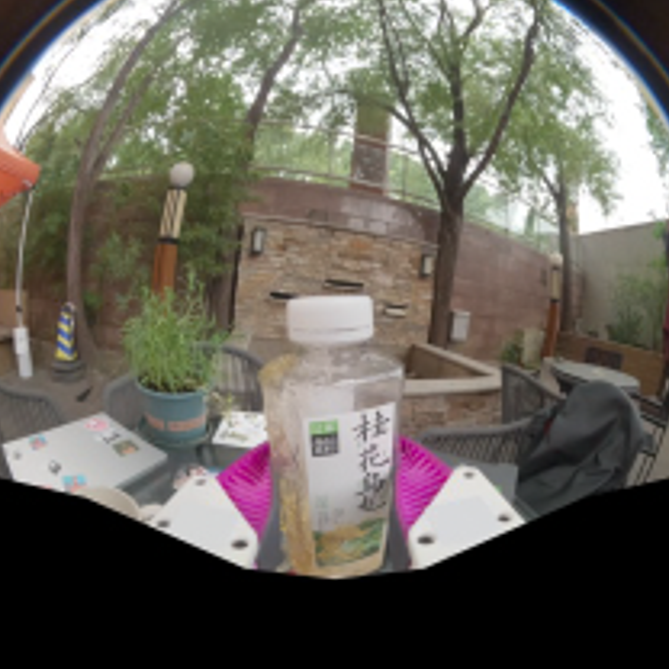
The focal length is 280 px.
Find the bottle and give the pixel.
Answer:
(332, 435)

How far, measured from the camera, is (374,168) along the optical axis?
3.356 metres

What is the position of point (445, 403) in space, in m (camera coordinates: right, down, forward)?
(0.831, 0.526, 1.958)

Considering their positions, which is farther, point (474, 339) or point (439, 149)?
point (474, 339)

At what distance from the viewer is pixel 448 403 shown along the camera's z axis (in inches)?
77.36

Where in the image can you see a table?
(91, 448)

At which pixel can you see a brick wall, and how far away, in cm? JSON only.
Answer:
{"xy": [329, 239], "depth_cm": 326.5}

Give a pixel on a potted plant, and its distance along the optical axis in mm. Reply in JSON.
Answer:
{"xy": [172, 355], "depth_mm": 392}

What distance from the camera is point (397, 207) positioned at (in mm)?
3490

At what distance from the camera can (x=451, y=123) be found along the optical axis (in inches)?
111.59

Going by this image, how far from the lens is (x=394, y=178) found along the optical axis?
3.434m

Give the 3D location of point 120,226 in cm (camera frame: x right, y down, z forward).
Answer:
(-233.5, -113.9, 220.0)

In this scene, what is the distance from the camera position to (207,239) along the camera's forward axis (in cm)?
237.8

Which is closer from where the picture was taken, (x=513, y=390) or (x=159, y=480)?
(x=159, y=480)

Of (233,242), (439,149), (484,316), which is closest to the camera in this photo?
(233,242)

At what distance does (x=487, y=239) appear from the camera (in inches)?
155.69

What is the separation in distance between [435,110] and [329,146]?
166.1 cm

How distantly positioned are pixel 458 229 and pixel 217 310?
10.761 feet

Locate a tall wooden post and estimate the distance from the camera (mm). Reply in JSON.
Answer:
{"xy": [175, 233], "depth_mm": 2021}

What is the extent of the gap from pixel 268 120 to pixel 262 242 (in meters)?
1.603

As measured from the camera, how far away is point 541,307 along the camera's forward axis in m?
4.525

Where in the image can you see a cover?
(580, 442)

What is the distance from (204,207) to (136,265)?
0.895 metres
